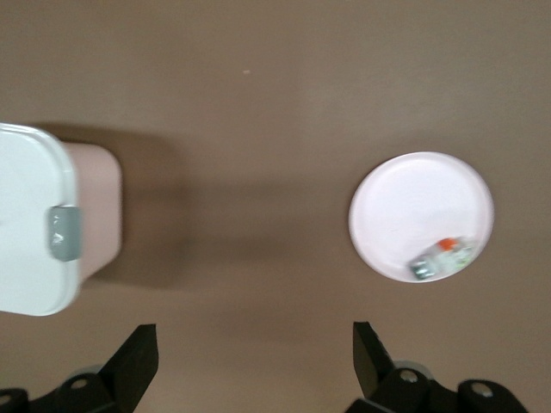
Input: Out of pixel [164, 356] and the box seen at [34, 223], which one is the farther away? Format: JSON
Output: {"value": "pixel [164, 356]"}
